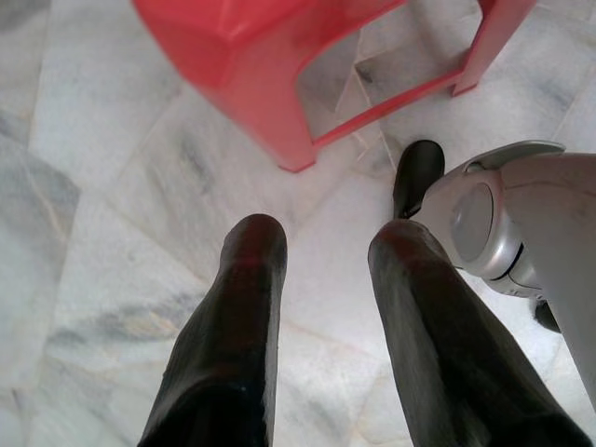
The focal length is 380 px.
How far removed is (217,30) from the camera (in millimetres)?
173

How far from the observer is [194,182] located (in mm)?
649

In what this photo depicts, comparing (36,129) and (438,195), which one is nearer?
(438,195)

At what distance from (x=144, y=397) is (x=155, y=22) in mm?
751

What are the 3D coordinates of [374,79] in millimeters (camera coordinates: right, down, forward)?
(114, -223, 577)

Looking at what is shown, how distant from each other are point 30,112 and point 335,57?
0.562m

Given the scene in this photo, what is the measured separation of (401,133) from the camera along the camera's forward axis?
582 millimetres

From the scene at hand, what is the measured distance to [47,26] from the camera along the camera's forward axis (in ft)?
2.137

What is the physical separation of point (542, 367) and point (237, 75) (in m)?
0.661

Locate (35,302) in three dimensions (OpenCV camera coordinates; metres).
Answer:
(-0.530, 0.156, 0.746)

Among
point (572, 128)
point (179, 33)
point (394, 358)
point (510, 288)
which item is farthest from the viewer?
point (572, 128)

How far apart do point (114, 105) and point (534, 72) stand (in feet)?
2.222

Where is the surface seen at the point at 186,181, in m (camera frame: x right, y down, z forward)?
(-0.197, -0.075, 0.651)

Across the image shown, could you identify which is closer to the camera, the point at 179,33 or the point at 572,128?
the point at 179,33

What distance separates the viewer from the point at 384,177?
23.46 inches

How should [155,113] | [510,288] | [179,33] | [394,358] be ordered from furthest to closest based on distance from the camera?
1. [155,113]
2. [510,288]
3. [179,33]
4. [394,358]

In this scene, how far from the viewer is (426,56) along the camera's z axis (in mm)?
561

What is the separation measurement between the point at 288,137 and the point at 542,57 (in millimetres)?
436

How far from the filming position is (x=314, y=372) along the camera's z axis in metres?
0.666

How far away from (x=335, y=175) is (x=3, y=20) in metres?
0.654

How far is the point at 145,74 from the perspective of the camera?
63.2 centimetres

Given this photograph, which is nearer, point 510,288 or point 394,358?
point 394,358

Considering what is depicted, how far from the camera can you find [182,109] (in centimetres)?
63.1
